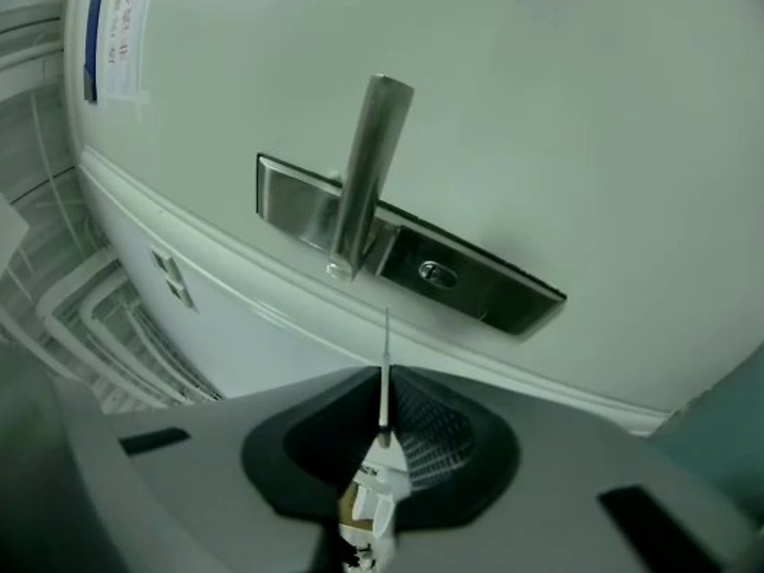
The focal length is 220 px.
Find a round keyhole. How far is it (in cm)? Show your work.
Pixel: (432, 271)
Edge pixels: (419, 266), (455, 284)
Apparent size = √((455 - 419)² + (284 - 266)²) = 40 px
Real size ≈ 3.9 cm
Depth = focal length × real size / apparent size = 220 × 3.9 / 40 = 21.4 cm
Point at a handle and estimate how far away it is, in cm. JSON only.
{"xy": [364, 174], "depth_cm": 11.4}
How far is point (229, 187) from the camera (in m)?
0.220
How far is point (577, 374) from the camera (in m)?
0.245
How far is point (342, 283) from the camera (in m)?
0.255
